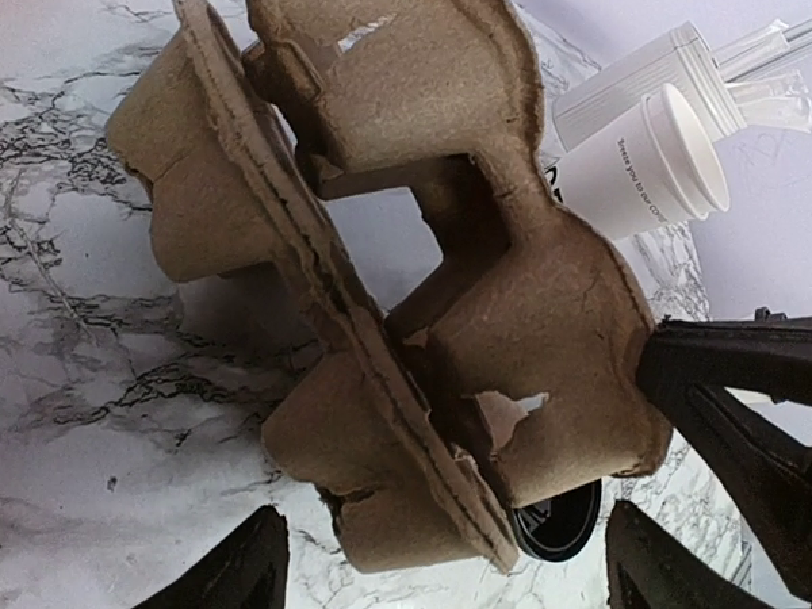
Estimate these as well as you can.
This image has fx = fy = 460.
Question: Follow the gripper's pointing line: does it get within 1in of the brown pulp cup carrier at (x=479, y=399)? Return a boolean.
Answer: True

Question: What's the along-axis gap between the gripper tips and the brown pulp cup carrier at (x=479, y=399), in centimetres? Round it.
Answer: 3cm

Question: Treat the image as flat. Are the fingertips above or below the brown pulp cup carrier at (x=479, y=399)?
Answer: Below

